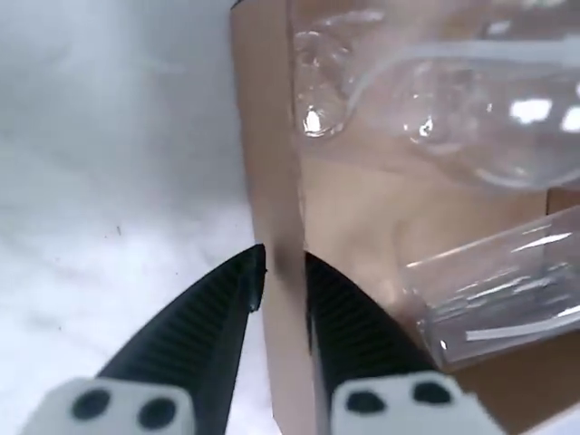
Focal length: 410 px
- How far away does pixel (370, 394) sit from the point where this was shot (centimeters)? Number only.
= 8.0
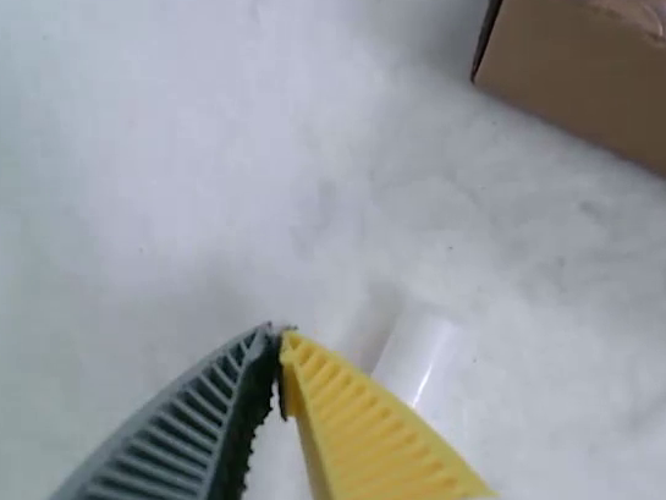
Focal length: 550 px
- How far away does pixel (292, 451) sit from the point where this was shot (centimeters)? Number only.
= 16.0
